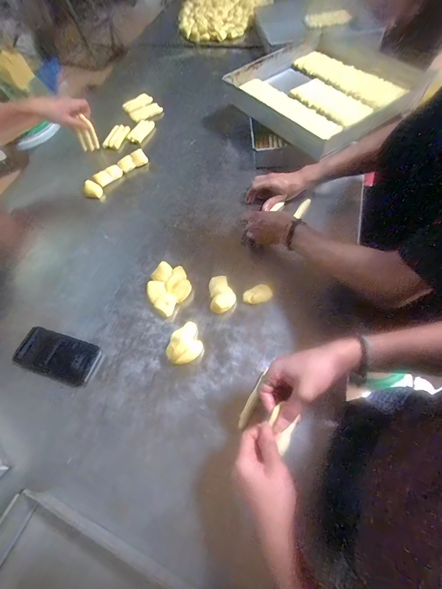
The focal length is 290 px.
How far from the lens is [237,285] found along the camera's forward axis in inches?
24.96

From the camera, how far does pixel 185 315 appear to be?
620 mm

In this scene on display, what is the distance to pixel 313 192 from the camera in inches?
28.53

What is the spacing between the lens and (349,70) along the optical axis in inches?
36.39

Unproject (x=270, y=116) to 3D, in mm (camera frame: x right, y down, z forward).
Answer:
(132, -477, 788)

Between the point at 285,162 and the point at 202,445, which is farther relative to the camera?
the point at 285,162

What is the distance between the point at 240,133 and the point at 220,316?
0.534 meters

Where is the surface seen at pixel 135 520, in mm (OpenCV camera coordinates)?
(-130, 346, 450)

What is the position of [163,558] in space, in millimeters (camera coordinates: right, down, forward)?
(-83, 382, 424)

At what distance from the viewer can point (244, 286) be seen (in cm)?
64.0

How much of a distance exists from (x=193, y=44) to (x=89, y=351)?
59.12 inches

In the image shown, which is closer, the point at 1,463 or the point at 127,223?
the point at 1,463

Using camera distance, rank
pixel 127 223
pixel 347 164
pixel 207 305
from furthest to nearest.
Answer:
pixel 127 223 → pixel 347 164 → pixel 207 305

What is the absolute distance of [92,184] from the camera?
2.666 ft

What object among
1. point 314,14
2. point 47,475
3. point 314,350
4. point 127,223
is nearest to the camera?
point 314,350

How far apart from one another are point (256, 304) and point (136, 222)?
0.413 m

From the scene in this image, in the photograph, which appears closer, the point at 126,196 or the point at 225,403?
the point at 225,403

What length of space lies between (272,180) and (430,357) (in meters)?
0.503

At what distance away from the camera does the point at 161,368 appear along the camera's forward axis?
562 millimetres

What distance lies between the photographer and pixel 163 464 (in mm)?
487

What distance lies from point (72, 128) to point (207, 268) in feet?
1.968

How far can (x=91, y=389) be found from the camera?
0.547 m

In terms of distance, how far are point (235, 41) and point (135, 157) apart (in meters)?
0.809
